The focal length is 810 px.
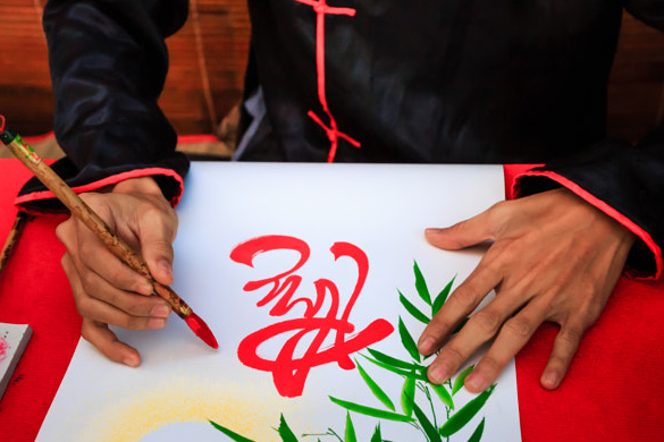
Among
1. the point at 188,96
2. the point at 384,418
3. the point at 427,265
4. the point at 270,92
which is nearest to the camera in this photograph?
the point at 384,418

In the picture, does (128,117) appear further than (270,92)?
No

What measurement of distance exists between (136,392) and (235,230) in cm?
22

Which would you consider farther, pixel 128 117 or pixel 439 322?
pixel 128 117

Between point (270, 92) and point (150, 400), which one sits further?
point (270, 92)

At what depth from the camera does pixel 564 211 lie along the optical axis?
788mm

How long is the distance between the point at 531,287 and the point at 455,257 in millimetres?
88

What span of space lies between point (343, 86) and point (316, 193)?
0.21 metres

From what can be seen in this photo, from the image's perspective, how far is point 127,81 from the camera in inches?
37.2

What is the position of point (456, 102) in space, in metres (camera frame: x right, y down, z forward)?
(0.16, -0.15, 1.03)

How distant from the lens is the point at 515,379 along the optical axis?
0.68 metres

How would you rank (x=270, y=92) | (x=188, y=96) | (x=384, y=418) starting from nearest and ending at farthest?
(x=384, y=418) < (x=270, y=92) < (x=188, y=96)

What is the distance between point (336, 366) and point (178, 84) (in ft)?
3.66

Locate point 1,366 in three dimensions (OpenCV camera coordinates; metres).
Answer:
(-0.28, 0.13, 0.69)

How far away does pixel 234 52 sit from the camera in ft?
5.32

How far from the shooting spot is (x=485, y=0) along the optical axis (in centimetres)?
96

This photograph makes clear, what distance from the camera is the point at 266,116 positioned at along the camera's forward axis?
1.17 meters

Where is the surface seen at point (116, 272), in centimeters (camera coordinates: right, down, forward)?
(-19, 4, 70)

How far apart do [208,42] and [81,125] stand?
2.48ft

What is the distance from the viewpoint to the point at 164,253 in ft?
2.38

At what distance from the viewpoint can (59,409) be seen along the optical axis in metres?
0.66

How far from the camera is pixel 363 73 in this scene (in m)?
1.01

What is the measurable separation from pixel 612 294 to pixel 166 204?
0.44m
